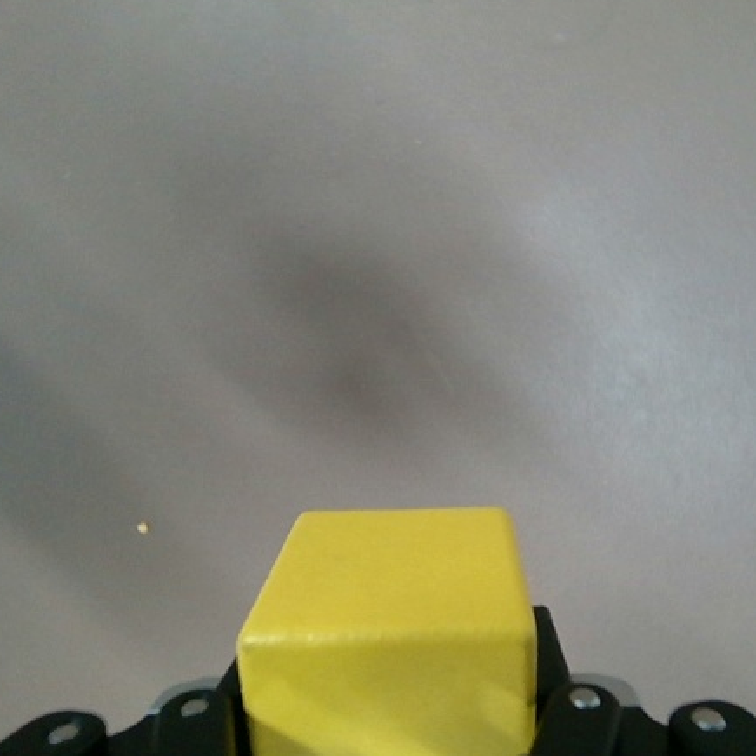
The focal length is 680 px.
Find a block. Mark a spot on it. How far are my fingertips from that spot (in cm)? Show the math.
Where the fingertips would meet: pixel (406, 638), depth ≈ 16.4 cm
Block: pixel (386, 642), depth ≈ 10.7 cm
Ahead = object depth − fingertip depth = 10.7 − 16.4 = -5.7 cm
Right of the fingertips ≈ 0.1 cm
Down from the fingertips ≈ -2.0 cm
Straight-line distance = √(ahead² + right² + down²) = √((-5.7)² + 0.1² + (-2.0)²) = 6.0 cm
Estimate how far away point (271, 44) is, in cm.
28.6
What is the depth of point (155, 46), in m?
0.290
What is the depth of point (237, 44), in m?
0.287
